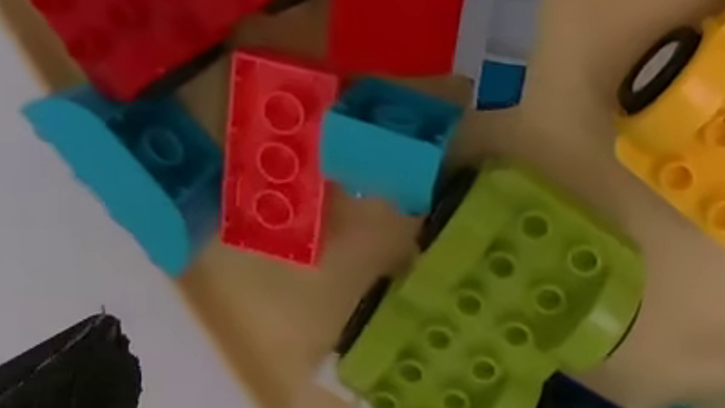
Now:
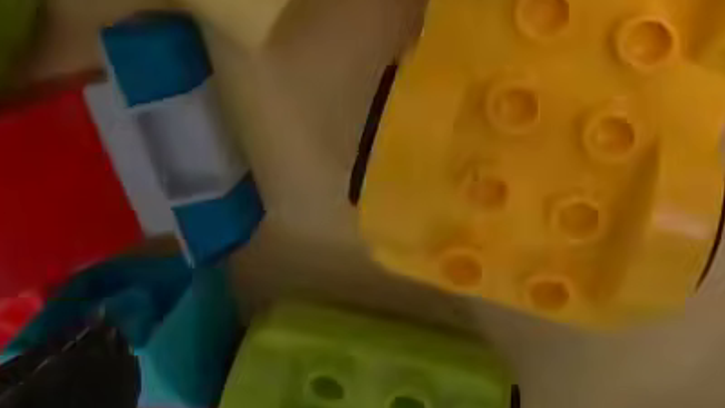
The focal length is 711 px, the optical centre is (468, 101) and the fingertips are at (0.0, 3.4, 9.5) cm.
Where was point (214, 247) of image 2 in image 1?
[493, 99]
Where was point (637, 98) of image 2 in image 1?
out of view
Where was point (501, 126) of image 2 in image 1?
out of view
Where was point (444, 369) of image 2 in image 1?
[618, 244]
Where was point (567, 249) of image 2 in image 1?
out of view
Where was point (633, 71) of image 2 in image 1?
out of view
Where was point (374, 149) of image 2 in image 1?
[679, 77]
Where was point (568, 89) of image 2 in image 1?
out of view
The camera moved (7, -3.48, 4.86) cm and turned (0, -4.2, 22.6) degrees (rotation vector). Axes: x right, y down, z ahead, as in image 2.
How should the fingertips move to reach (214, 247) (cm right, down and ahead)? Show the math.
Same point in image 1: (493, 99)
Lens distortion: small
Without the rotation = (493, 99) rotated by (0, 4.2, -22.6) degrees = (541, 79)
Parallax in x = 541 - 214 = 327 px
Pixels from centre = 541 - 468 = 73 px
Depth = (focal length * move right - pixels from centre * move ahead) / parallax = (711 * 7 - 73 * 4.86) / 327 = (4977 - 354.78) / 327 = 4622.22 / 327 = 14.1 cm
Right of the camera = (x - centre x) * depth / focal length = (214 - 468) * 14.1 / 711 = -5.0 cm
Down from the camera = (y - centre y) * depth / focal length = (247 - 101) * 14.1 / 711 = 2.9 cm
From the fingertips = (right, down, depth) - fingertips = (-5.0, 2.9, 14.1) - (0.0, 3.4, 9.5) = (-5.0, -0.5, 4.6) cm
If I closed now, would that point be between the fingertips? no
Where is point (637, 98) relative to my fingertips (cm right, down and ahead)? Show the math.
Same point in image 1: out of view, so can't triangulate
Estimated depth ~ 11.2 cm
Right of the camera = (x - centre x) * depth / focal length = (637 - 468) * 11.2 / 711 = 2.7 cm
Down from the camera = (y - centre y) * depth / focal length = (98 - 101) * 11.2 / 711 = 0.0 cm
From the fingertips = (right, down, depth) - fingertips = (2.7, 0.0, 11.2) - (0.0, 3.4, 9.5) = (2.7, -3.4, 1.7) cm
If I closed now, would that point be between the fingertips? no
